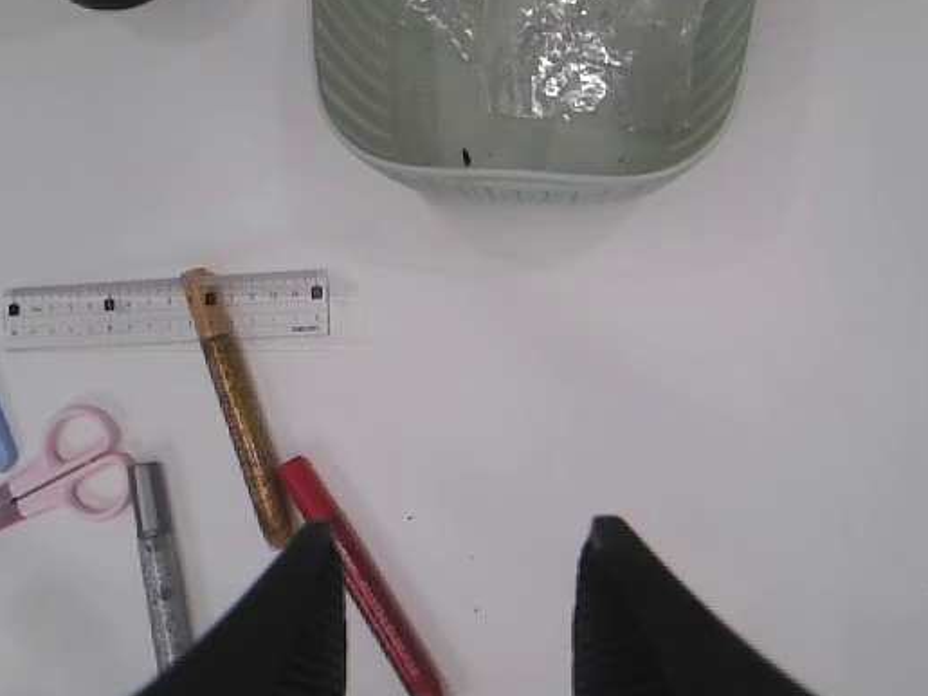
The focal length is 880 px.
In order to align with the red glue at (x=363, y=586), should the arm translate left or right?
Left

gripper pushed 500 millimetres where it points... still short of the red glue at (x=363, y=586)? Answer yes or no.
No

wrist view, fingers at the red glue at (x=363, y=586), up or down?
Down

